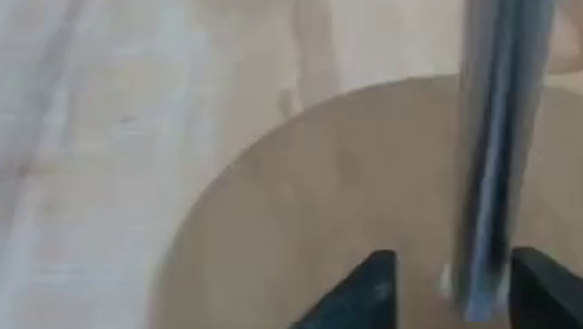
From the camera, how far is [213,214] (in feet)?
0.635

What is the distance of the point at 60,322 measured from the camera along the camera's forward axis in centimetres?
17.7

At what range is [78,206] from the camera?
20.9 centimetres

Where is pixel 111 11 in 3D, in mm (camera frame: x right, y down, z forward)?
(-84, -73, 302)

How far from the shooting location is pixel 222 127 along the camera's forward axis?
0.735ft

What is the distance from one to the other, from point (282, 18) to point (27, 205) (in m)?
0.129

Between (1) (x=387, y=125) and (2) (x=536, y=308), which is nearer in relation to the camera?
(2) (x=536, y=308)

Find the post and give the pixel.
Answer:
(504, 75)

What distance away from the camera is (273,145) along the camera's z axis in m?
0.211

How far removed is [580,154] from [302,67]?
0.381 ft

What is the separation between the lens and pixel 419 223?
0.173 metres

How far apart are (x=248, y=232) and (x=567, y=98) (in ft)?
0.407

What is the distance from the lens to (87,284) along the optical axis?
0.185 meters

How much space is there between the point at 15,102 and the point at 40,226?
77 mm

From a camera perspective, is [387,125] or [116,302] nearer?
[116,302]

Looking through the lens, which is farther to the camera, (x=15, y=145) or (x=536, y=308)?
(x=15, y=145)

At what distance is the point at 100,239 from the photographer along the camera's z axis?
7.73 inches

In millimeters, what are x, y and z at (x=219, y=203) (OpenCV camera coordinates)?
(-22, 13, 197)
